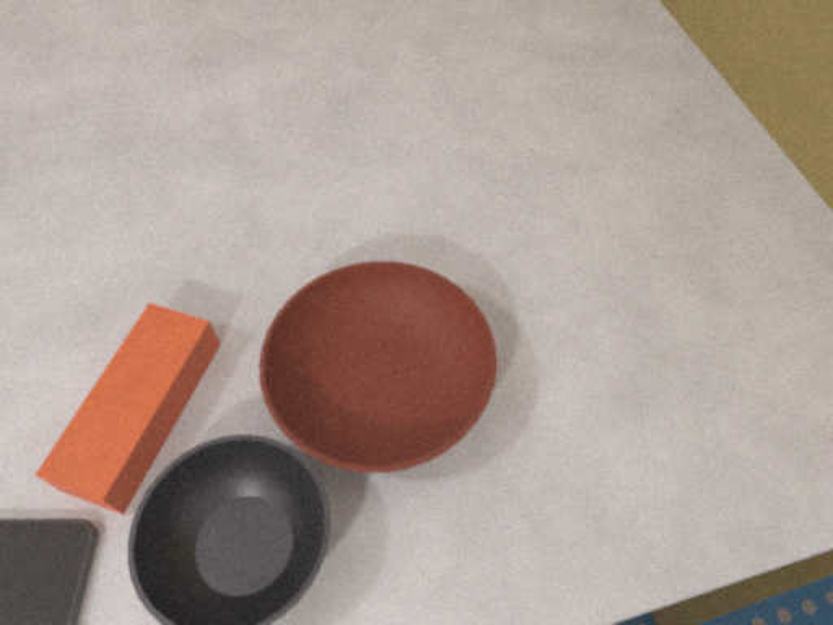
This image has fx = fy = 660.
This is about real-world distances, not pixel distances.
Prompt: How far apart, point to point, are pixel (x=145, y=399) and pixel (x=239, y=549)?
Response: 10.1 cm

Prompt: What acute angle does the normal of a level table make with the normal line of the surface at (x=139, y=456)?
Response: 89°

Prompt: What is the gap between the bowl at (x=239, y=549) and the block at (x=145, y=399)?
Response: 2.3 cm

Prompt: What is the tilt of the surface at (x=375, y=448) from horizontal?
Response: 32°

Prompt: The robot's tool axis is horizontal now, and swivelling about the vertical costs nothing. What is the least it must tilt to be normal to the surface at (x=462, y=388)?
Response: 52°

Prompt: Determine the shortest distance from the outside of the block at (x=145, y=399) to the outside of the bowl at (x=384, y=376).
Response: 4.1 cm

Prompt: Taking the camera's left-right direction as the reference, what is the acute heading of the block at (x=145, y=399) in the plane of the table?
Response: 71°

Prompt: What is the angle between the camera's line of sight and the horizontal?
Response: 58°

